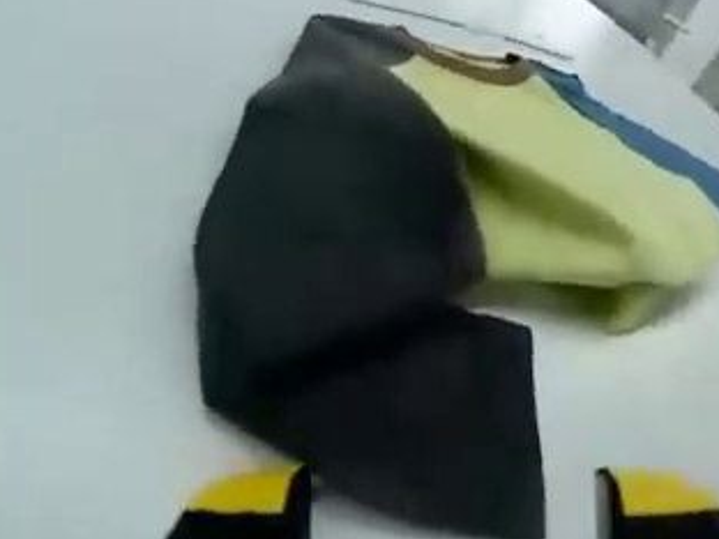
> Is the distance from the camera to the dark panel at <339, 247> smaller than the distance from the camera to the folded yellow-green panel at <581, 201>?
yes
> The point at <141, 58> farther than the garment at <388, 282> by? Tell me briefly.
Just about 85 millimeters.
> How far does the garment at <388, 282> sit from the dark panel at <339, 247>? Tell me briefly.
I get 21 millimeters.
